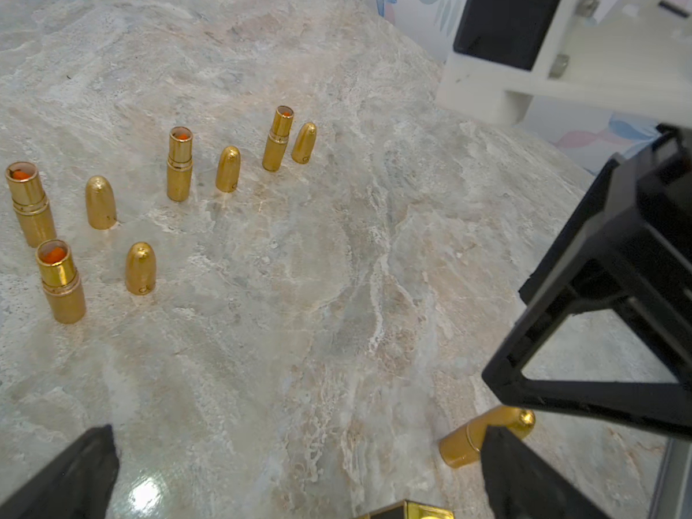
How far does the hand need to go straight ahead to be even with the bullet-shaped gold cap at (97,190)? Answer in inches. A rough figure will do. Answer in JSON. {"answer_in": 7}
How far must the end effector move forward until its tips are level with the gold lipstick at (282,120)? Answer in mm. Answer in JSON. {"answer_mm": 283}
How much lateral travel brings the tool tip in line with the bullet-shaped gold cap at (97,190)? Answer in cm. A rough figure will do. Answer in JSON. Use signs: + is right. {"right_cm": -14}
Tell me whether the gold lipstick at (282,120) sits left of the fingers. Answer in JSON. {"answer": true}
